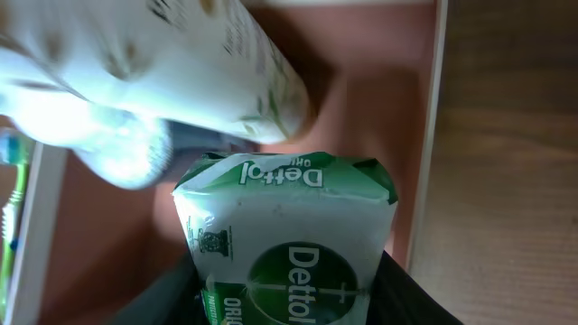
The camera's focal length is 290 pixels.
**Which is farther out, the spot at pixel (117, 280) or the green-and-white Dettol packet at pixel (286, 244)? Return JSON.**
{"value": "spot at pixel (117, 280)"}

**Judging from the image, how far is the green-and-white Dettol packet at pixel (286, 244) from the spot at pixel (463, 88) (cm)? Return JSON.**
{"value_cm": 16.2}

**Please determine how far apart the spot at pixel (117, 280) and the spot at pixel (160, 82) are. Give it in cm. Return JSON.**
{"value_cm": 17.6}

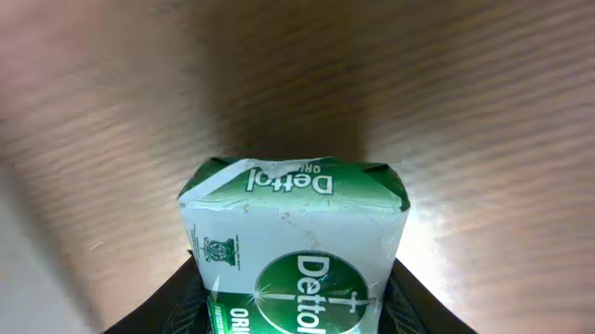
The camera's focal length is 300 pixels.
**Which is farther out, the spot at pixel (53, 281) or the packet at pixel (297, 241)? Return JSON.**
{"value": "spot at pixel (53, 281)"}

**Judging from the image, how far is the spot at pixel (53, 281) from the packet at pixel (297, 241) (cm)? Return JSON.**
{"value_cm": 13.9}

**Please determine how far apart the spot at pixel (257, 150) and the spot at pixel (247, 33) are. Give it in cm. Return JSON.**
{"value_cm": 3.8}

